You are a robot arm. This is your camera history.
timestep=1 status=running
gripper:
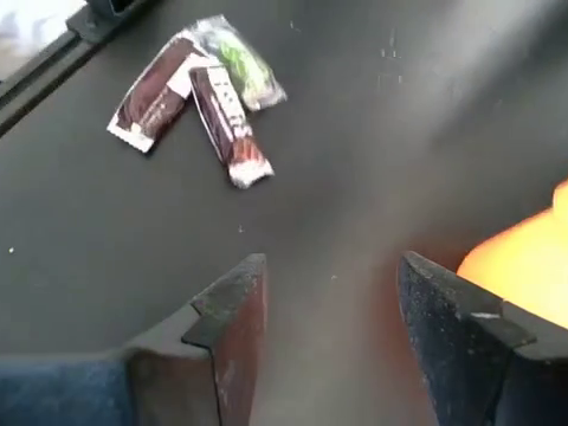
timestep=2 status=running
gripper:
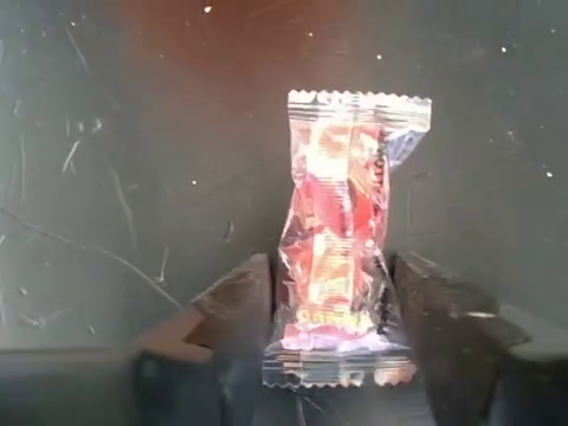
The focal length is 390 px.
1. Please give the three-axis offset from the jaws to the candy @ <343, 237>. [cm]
Right by 0.3cm, up by 1.3cm and back by 0.2cm.
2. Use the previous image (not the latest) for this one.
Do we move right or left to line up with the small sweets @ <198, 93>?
Left.
